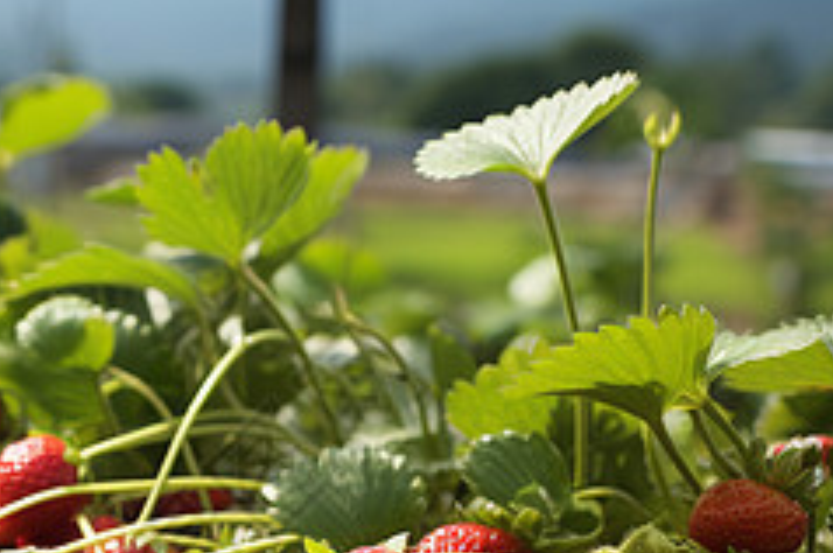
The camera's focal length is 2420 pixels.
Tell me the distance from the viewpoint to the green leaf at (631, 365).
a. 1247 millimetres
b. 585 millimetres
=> b
